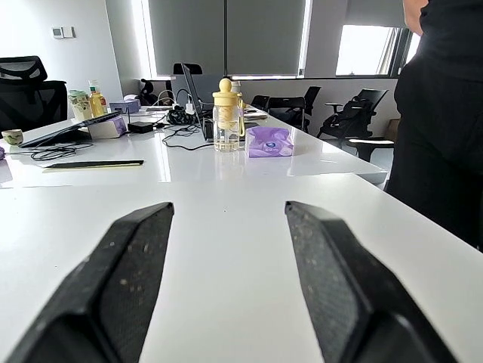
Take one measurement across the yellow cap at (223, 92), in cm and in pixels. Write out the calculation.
Actual size ≈ 4.9 cm
Opposite edges: (215, 92), (234, 92)
Apparent size = 234 − 215 = 19 px
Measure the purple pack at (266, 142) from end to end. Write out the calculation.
Actual size ≈ 12.3 cm
Opposite edges: (245, 142), (292, 142)
Apparent size = 292 − 245 = 47 px
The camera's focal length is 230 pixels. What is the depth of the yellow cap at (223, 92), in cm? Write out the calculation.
Distance = focal length × actual size ÷ apparent size = 230 × 4.9 ÷ 19 = 59.3 cm
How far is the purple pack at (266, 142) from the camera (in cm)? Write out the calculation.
Distance = focal length × actual size ÷ apparent size = 230 × 12.3 ÷ 47 = 60.2 cm
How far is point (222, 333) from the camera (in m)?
0.182
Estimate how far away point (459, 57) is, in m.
0.337
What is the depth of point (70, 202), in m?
0.383
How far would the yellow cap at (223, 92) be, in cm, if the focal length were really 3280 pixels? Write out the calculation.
Distance = focal length × actual size ÷ apparent size = 3280 × 4.9 ÷ 19 = 845.9 cm
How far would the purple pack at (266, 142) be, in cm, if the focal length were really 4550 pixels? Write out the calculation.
Distance = focal length × actual size ÷ apparent size = 4550 × 12.3 ÷ 47 = 1190.7 cm
